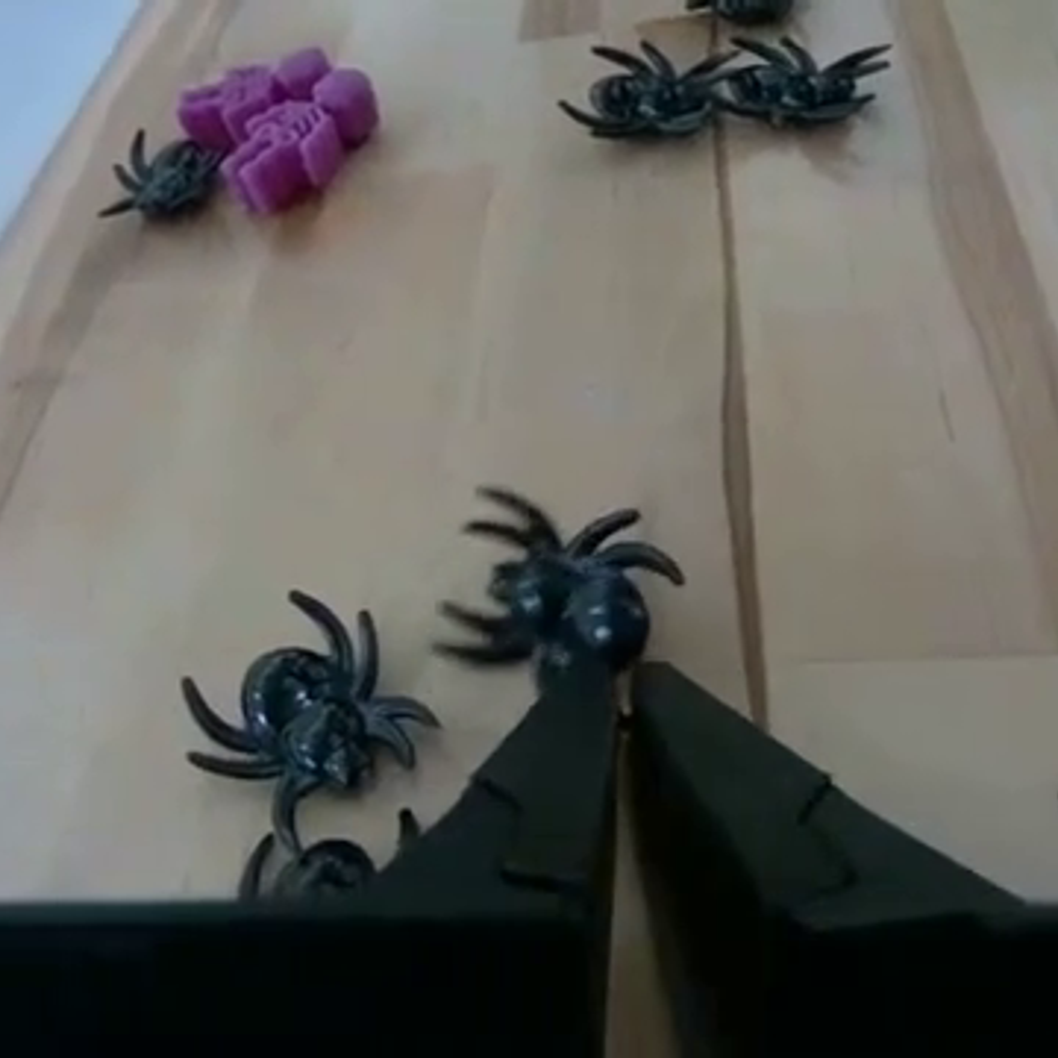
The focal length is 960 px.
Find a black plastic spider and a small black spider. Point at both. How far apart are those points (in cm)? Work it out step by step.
Black plastic spider: at (166, 180), depth ≈ 19.7 cm
Small black spider: at (794, 92), depth ≈ 17.2 cm
Gap across the image ≈ 12.4 cm
Depth gap = 19.7 − 17.2 = 2.5 cm
Straight-line distance = √(gap across the image² + depth gap²) = √(12.4² + 2.5²) = 12.6 cm
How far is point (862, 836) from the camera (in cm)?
6.6
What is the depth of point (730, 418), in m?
0.135
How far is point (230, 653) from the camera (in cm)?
12.9
